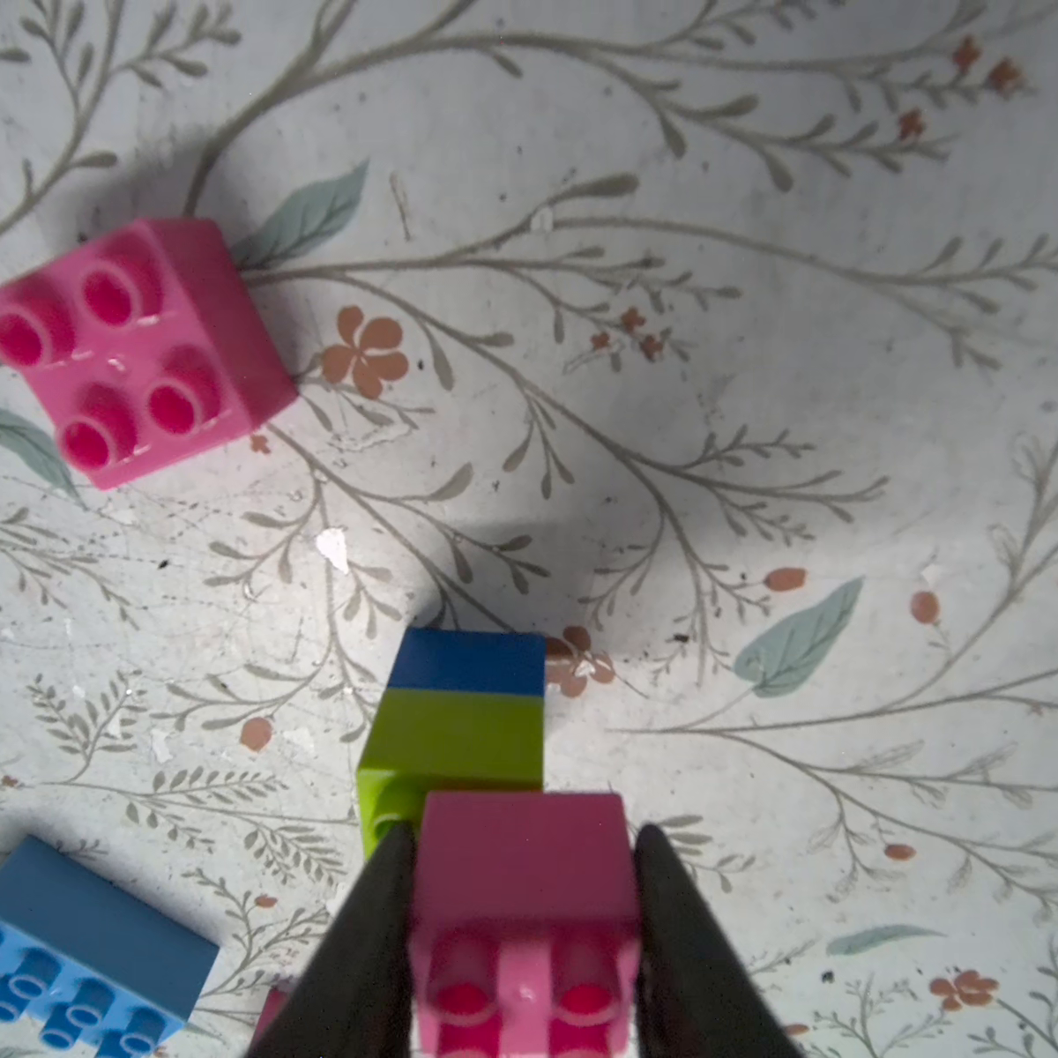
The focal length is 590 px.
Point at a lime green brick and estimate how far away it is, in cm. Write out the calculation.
Location: (448, 740)
Opposite edges: (357, 771), (542, 771)
Size in pixels = 542 − 357 = 185 px
Real size ≈ 3.2 cm
Distance from the camera = focal length × real size ÷ size in pixels = 590 × 3.2 ÷ 185 = 10.2 cm
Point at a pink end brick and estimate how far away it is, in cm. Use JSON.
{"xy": [130, 332], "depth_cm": 9.1}
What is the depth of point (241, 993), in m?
0.192
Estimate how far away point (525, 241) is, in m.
0.101
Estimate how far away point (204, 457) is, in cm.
11.9
